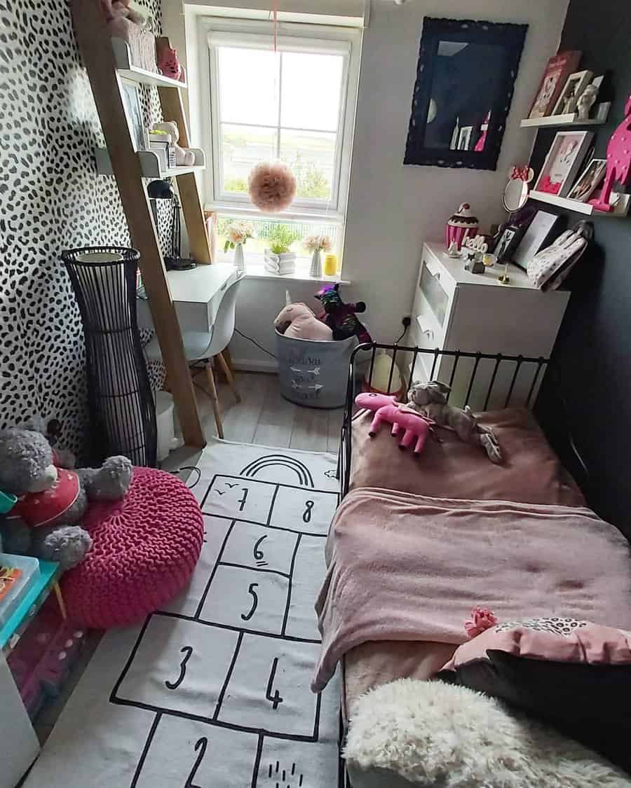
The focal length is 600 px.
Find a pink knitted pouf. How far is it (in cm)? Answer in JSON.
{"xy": [136, 553], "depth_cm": 167.9}
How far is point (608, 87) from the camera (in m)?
1.910
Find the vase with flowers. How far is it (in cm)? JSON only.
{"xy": [238, 240], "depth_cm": 287.1}
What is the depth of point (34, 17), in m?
1.693
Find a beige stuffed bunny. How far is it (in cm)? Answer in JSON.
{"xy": [452, 416], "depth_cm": 190.2}
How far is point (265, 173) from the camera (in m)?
2.636
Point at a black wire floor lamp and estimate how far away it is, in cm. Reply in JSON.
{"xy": [113, 352], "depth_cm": 196.6}
